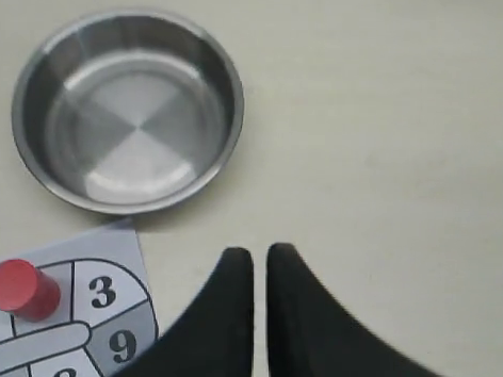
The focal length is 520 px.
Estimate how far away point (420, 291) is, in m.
0.43
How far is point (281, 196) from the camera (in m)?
0.45
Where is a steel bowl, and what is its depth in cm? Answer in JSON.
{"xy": [129, 102], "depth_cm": 47.4}
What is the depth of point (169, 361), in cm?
7.0
